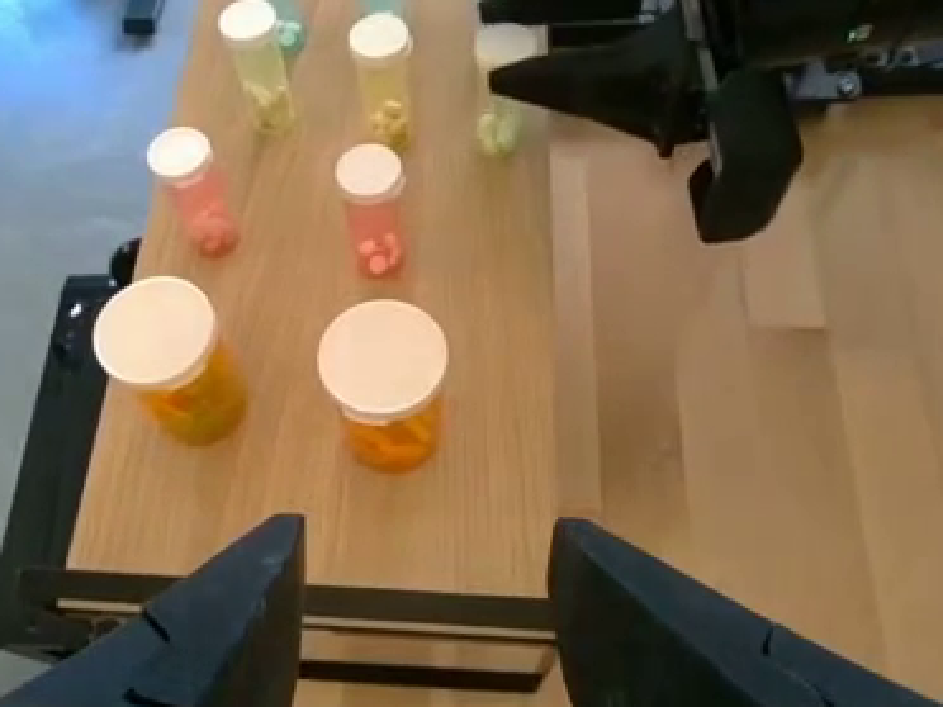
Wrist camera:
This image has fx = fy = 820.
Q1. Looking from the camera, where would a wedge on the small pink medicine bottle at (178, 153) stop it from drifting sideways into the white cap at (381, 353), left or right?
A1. Right.

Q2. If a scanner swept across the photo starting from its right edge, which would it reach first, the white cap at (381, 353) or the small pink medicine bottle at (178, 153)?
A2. The white cap.

